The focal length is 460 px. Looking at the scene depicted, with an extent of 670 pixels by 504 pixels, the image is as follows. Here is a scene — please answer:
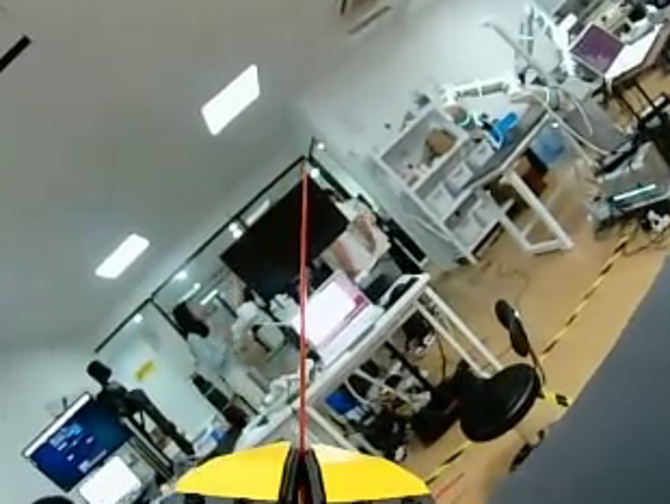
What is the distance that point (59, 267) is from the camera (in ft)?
11.386

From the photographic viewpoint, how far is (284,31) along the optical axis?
3.294 metres

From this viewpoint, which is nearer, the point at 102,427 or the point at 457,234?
the point at 102,427

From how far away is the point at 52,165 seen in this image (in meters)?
2.356

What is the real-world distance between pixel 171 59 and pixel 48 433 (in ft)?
7.649

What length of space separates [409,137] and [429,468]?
3.531 meters

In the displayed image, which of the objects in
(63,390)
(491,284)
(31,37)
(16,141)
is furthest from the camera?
(63,390)

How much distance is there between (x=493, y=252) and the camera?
4203mm

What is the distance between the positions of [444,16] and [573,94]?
3193 millimetres

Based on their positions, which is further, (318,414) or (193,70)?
(193,70)

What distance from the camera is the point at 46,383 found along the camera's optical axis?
3982 millimetres

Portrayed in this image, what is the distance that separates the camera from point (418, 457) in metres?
2.219

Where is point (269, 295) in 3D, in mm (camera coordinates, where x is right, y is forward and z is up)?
(-332, 2285, -219)

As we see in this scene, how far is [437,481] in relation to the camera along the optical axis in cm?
189.3

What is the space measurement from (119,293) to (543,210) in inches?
183.61

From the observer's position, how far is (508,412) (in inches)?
50.81

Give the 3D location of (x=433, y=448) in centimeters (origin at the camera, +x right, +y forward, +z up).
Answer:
(52.2, 217.8, -101.7)
